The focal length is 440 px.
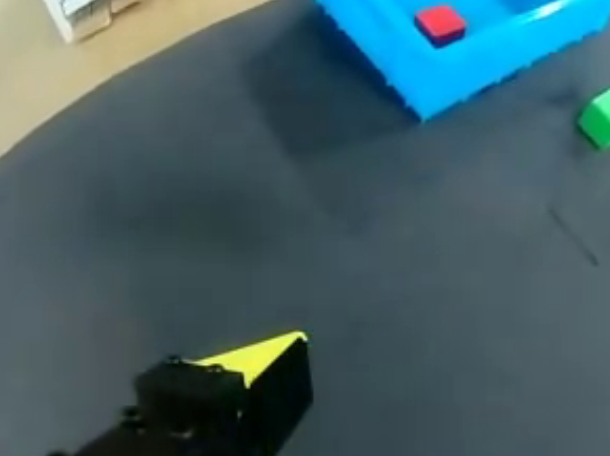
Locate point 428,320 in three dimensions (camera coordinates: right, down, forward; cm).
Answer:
(6.7, 5.3, 24.0)

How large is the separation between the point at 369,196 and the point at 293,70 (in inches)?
4.88

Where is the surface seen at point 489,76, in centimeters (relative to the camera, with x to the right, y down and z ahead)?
(12.8, -11.0, 28.4)

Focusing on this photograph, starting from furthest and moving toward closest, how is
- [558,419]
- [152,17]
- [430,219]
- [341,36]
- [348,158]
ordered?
[152,17]
[341,36]
[348,158]
[430,219]
[558,419]

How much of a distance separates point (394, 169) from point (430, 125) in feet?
0.145

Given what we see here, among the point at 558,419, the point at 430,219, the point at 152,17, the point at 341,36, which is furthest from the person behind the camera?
the point at 152,17

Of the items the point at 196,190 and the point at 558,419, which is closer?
the point at 558,419

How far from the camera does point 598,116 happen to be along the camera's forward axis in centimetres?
25.2

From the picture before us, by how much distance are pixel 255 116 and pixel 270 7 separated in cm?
12.3

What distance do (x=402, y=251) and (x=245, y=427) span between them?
0.625ft

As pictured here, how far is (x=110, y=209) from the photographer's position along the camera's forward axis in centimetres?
30.1

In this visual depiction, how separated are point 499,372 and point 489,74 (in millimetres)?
203

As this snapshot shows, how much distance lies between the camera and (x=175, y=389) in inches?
3.27

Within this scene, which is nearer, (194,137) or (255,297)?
(255,297)

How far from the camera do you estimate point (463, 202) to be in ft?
0.870

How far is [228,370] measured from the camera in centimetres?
9.4

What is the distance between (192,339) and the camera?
0.840 ft

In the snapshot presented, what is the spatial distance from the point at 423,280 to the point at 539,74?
196 millimetres

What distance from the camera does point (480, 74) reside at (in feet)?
0.893

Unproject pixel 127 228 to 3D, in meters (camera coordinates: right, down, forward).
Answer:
(-0.127, 0.003, 0.293)

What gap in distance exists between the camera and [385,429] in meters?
0.220

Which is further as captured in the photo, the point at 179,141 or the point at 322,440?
the point at 179,141

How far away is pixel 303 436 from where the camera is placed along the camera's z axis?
22.6cm
